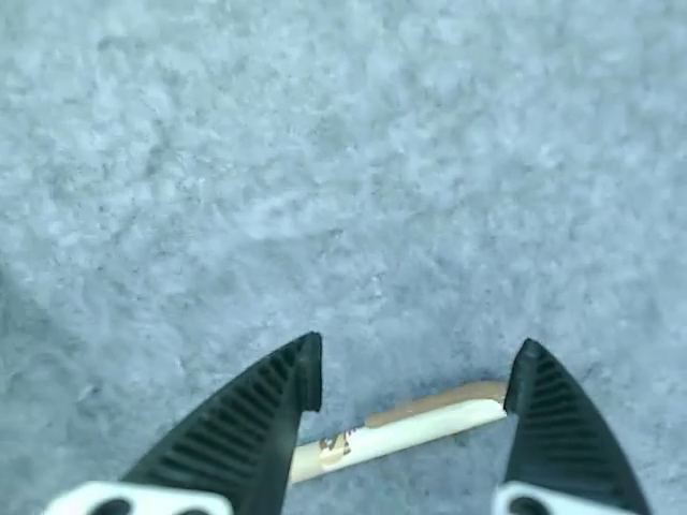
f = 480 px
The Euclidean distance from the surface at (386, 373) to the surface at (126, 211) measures 3.6 inches.
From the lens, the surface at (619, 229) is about 5.2 inches away.
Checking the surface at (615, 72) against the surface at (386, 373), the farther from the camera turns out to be the surface at (386, 373).
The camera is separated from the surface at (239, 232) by 5.5 inches.
